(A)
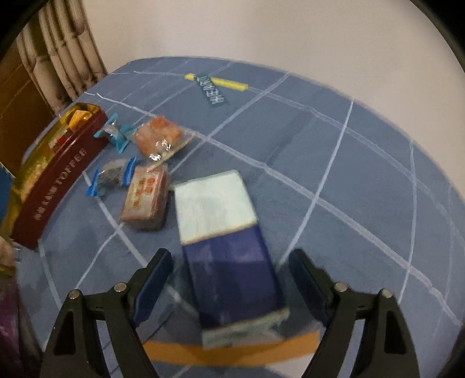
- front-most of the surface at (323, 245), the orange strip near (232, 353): orange strip near (232, 353)
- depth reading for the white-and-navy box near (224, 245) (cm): 11
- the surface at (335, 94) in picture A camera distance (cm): 22
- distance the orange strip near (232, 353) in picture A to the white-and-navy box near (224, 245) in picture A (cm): 8
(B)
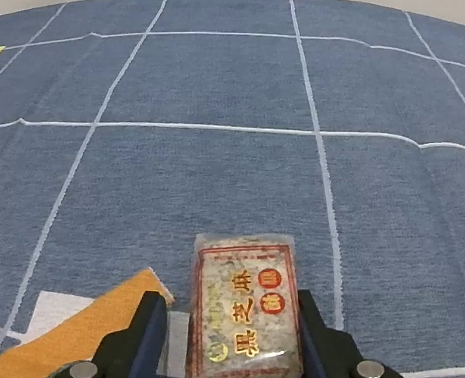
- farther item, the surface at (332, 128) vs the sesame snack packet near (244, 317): surface at (332, 128)
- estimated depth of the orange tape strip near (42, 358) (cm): 11
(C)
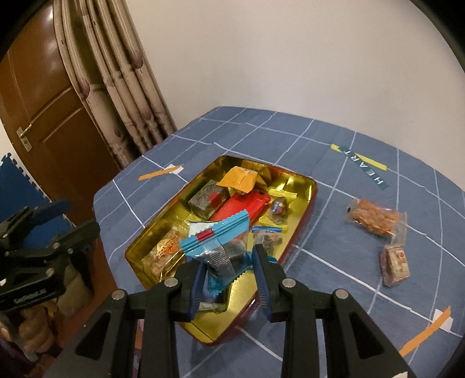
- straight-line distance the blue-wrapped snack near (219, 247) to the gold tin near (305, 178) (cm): 18
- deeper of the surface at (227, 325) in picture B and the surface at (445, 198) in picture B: surface at (445, 198) in picture B
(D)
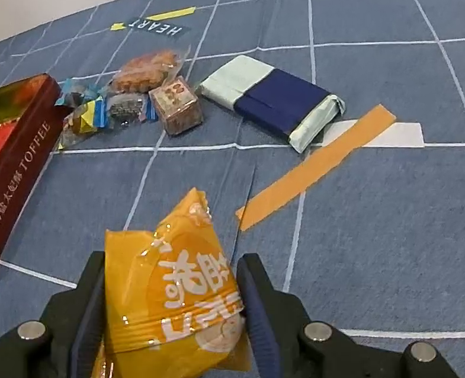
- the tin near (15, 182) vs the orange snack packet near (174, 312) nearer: orange snack packet
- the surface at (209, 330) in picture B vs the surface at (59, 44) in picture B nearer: surface at (209, 330) in picture B
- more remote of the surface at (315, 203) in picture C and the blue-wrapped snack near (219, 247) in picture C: surface at (315, 203) in picture C
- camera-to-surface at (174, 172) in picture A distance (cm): 16
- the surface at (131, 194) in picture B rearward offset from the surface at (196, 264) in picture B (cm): 5
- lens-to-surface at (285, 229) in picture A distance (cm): 13
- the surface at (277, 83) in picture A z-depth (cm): 24
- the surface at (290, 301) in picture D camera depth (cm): 9
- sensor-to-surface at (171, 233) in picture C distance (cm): 26
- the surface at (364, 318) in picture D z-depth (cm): 17
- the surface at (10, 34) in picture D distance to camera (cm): 66
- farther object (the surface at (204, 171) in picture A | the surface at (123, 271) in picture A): surface at (204, 171) in picture A
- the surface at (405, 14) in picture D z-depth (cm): 32
